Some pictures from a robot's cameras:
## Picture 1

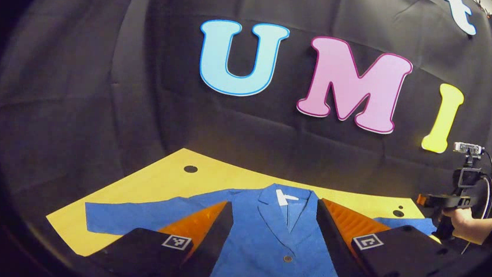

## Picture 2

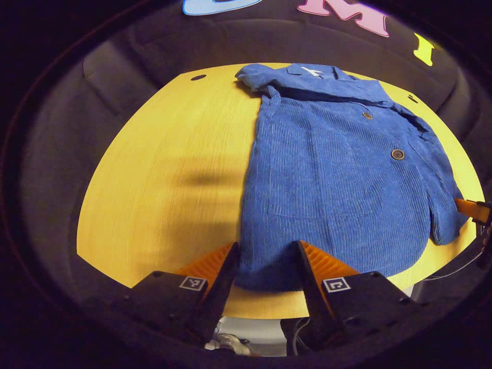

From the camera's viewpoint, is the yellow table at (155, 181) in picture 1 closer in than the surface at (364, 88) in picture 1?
Nope.
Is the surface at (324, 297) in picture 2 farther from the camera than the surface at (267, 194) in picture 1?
Nope.
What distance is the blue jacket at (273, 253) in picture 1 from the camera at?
37.2 centimeters.
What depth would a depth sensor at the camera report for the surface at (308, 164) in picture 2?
19.7 centimeters.
